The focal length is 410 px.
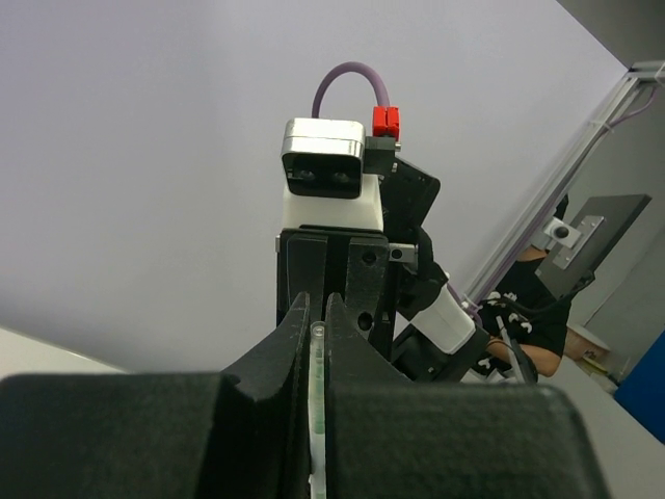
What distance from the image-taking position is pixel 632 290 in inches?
101.39

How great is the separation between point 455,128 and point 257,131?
1.105 feet

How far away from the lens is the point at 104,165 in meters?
0.660

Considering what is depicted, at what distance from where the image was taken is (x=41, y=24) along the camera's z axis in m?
0.579

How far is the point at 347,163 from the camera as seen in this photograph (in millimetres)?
206

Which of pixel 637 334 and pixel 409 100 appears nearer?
pixel 409 100

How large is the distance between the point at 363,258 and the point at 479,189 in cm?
59.6

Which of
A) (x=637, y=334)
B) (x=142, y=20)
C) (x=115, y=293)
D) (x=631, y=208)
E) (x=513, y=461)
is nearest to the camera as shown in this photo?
(x=513, y=461)

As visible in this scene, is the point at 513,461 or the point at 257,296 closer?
the point at 513,461

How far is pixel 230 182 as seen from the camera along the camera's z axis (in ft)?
2.270

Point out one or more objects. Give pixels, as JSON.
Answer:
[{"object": "person", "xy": [535, 303]}, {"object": "pen", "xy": [316, 404]}]

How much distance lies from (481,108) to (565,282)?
1.090 ft

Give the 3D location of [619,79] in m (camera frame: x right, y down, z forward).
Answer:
(0.484, -0.298, 0.690)

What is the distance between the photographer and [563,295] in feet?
2.137

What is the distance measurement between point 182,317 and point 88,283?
0.175m

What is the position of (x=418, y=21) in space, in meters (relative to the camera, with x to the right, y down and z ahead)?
(0.123, -0.358, 0.622)

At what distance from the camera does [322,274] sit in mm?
217

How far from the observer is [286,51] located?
620mm
